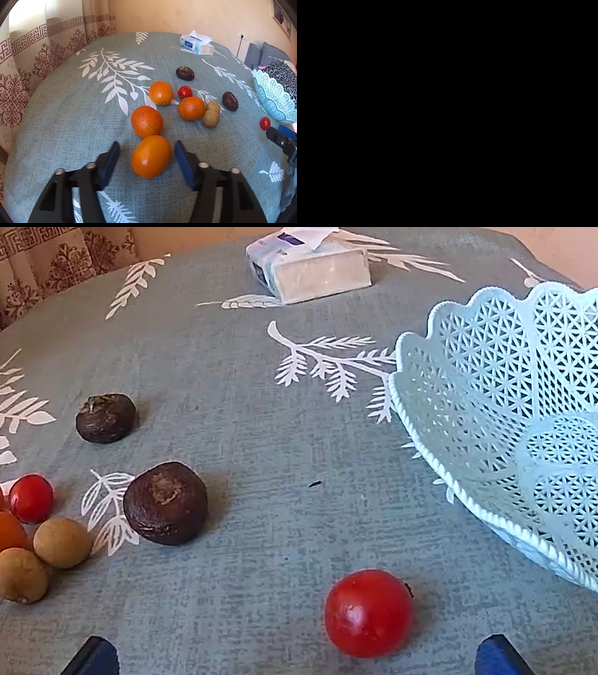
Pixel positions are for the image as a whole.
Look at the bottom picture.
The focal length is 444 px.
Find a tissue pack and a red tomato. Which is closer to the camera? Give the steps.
Tissue pack: at (309, 269), depth ≈ 35.4 cm
Red tomato: at (368, 612), depth ≈ 13.0 cm
Compare the depths: 13.0 < 35.4
Answer: red tomato
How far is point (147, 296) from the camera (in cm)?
47.5
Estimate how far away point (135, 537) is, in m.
0.202
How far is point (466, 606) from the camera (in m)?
0.147
